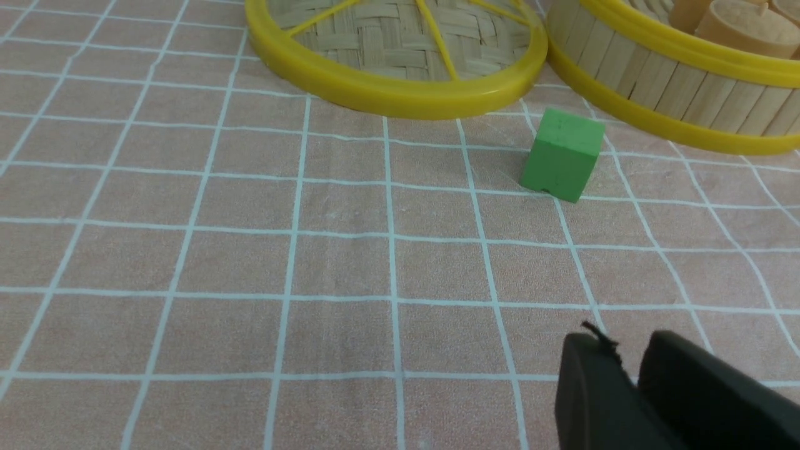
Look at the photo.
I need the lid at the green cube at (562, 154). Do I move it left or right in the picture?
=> right
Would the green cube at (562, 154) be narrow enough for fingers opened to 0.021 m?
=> no
